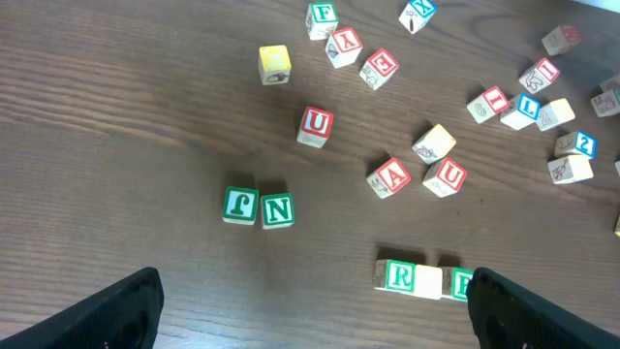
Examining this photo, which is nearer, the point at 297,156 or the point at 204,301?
the point at 204,301

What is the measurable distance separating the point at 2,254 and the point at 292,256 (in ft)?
0.828

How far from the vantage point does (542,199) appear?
0.402 m

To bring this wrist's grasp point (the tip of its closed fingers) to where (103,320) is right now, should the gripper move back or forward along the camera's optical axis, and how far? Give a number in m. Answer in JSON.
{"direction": "back", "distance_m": 0.021}

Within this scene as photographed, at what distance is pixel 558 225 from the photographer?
1.298 ft

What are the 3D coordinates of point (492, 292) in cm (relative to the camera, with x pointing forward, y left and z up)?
(7.9, -4.5, -3.0)

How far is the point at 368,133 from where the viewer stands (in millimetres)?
375

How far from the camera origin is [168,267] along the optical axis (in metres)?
0.293

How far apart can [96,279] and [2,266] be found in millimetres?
75

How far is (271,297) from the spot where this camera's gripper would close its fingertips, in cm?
23.0

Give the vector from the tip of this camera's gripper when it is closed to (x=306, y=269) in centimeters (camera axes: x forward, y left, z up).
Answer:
(22.3, 0.5, -6.2)

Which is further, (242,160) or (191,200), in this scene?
(242,160)

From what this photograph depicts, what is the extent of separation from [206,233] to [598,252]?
0.478 metres

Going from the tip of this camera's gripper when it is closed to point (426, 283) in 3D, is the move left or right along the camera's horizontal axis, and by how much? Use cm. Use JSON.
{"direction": "right", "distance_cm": 11.4}

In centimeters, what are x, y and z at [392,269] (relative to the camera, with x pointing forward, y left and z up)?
(30.7, -7.9, -9.3)

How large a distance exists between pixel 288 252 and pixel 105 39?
0.305 m

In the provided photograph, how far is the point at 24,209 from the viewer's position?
0.282 metres

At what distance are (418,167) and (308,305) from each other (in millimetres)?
202

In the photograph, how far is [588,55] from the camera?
1.635ft

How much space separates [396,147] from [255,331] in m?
0.251

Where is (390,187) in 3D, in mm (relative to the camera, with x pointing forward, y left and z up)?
(330, -82, -13)

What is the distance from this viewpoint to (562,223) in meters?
0.398

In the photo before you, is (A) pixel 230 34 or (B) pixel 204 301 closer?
(B) pixel 204 301

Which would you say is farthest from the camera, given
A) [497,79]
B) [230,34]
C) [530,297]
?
[497,79]

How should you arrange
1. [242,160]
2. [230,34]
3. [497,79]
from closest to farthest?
[242,160] < [230,34] < [497,79]

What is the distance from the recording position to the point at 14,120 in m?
0.300

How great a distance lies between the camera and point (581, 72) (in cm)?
48.4
